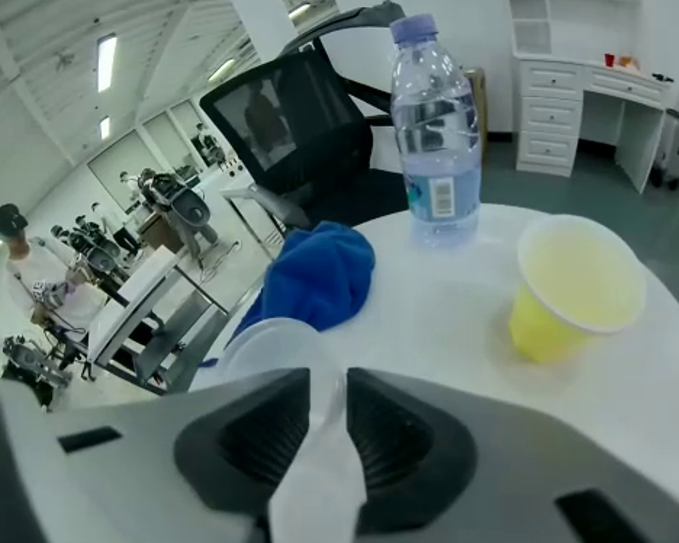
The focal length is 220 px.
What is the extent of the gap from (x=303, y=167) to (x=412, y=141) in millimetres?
613

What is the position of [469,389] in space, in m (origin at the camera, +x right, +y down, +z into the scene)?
(0.088, 0.080, 0.127)

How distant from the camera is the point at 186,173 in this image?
475.4 cm

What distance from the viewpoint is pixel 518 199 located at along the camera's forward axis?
103.9 cm

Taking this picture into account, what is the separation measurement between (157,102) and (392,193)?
19.941ft

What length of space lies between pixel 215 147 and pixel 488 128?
19.864 feet

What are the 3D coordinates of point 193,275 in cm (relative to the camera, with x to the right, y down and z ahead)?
(-165.7, 5.5, 218.8)

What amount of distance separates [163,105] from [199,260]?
186.34 inches

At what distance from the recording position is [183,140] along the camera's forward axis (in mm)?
4341

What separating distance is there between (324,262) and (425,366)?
0.391 ft

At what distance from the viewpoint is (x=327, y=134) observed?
0.673 meters

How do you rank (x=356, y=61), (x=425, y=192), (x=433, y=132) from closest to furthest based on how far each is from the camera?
(x=433, y=132) → (x=425, y=192) → (x=356, y=61)

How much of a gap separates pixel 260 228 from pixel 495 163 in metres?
2.175

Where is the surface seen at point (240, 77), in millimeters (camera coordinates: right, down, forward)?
(-321, -635, 523)

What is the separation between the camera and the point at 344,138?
705mm

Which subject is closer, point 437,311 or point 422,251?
point 437,311

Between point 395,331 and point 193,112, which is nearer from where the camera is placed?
point 395,331

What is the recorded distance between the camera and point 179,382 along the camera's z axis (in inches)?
42.66

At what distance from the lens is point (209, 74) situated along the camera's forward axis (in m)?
3.516

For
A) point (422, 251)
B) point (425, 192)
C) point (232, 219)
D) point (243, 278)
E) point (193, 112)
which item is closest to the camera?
point (425, 192)

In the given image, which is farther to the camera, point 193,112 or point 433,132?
point 193,112

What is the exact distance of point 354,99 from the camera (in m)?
0.699

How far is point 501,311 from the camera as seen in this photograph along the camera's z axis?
149mm
